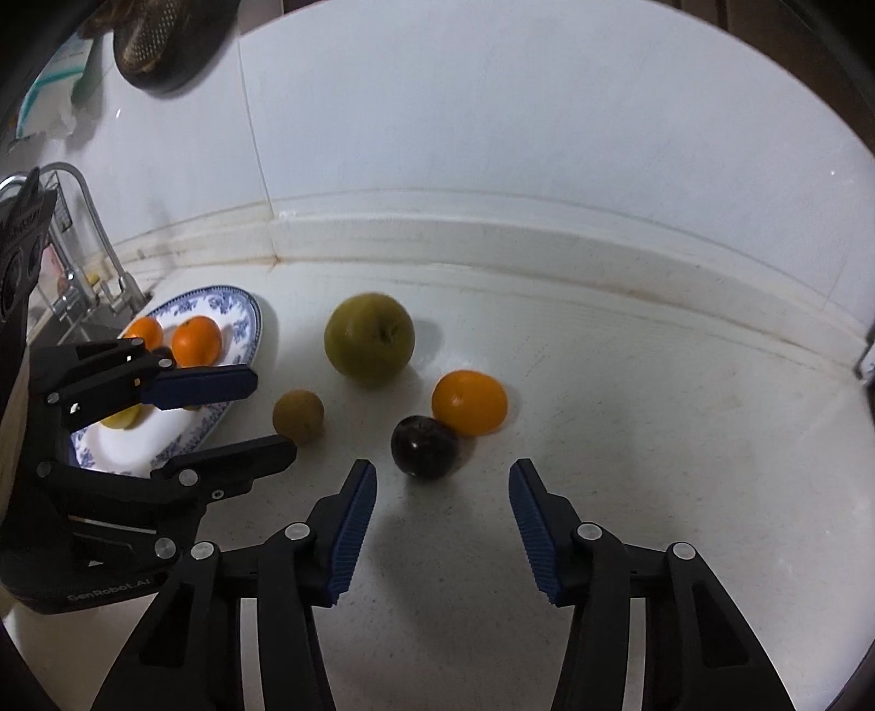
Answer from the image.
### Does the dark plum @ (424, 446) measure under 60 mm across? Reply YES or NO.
YES.

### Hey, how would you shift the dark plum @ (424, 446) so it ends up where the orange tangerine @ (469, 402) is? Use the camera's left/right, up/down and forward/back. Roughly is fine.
19 mm to the right, 18 mm up, 12 mm forward.

